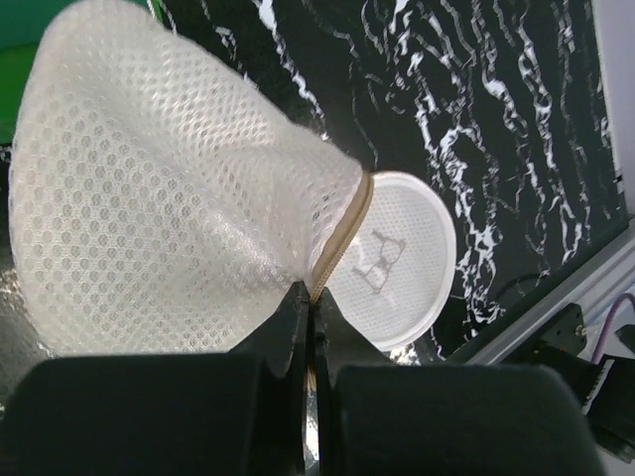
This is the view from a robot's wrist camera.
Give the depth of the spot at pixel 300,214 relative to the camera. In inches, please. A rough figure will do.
Maybe 6 in.

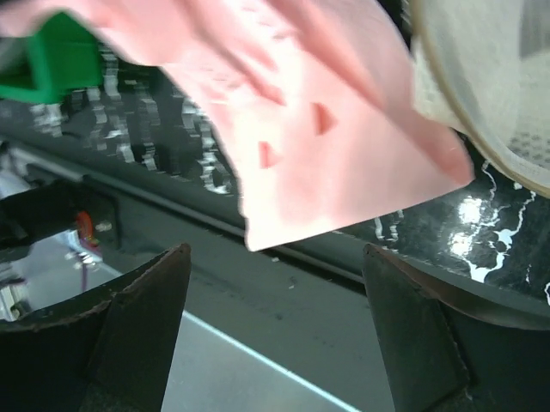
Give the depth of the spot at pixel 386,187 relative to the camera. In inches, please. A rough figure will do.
Maybe 7 in.

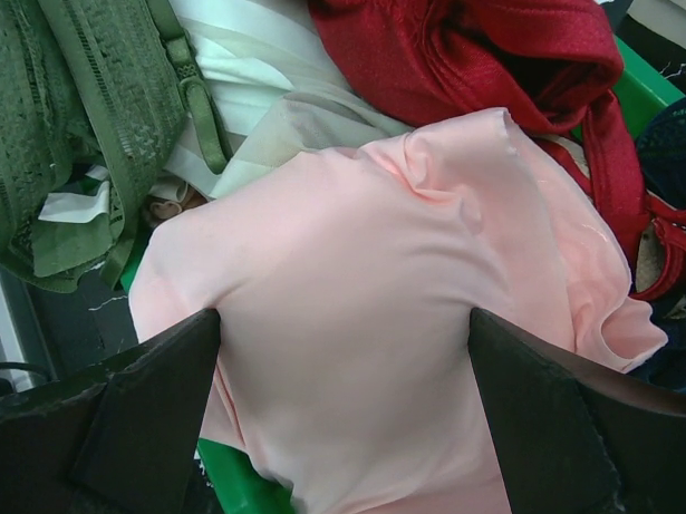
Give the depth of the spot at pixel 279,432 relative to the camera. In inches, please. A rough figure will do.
Maybe 6 in.

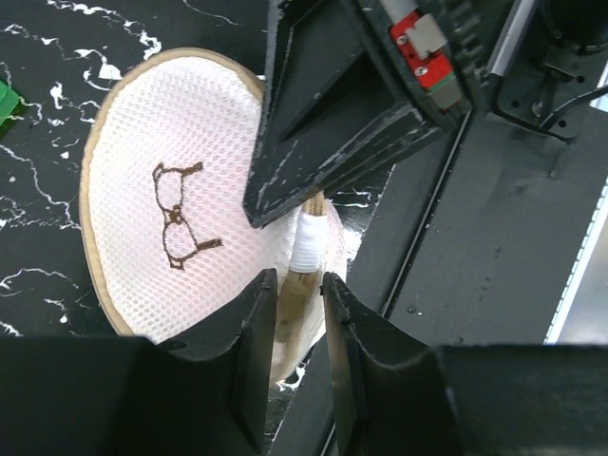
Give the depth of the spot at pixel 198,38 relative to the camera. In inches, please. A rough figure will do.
Maybe 12 in.

